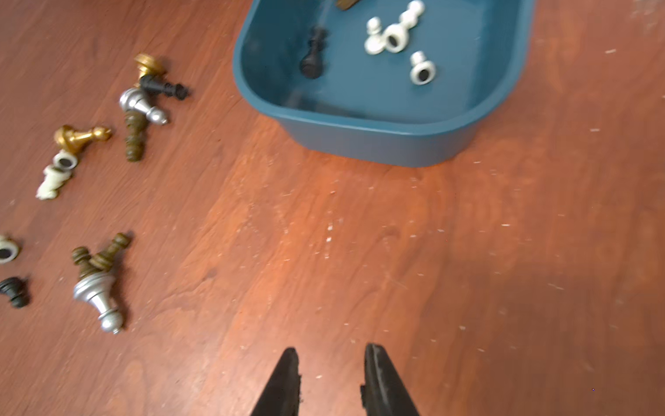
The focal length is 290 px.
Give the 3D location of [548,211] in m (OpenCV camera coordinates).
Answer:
(0.130, 0.002, 0.173)

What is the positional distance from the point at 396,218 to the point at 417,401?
97 mm

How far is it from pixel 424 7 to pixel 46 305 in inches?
14.86

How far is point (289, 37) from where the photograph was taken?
23.0 centimetres

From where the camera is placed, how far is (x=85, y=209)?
26.0 cm

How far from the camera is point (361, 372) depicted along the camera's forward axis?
0.568 ft

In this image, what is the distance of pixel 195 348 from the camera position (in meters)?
0.203

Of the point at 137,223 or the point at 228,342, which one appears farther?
the point at 137,223

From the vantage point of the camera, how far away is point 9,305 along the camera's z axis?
0.250 meters

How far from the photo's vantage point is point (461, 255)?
0.178m

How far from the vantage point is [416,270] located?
0.596ft

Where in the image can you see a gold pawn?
[79,137]

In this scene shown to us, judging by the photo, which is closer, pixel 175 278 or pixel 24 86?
pixel 175 278

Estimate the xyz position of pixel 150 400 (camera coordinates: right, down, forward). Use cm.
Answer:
(-12.0, 11.8, 20.1)

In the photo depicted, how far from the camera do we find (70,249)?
252 millimetres

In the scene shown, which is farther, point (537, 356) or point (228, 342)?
point (228, 342)

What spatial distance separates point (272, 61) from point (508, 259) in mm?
202

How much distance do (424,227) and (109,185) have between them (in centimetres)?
26.7
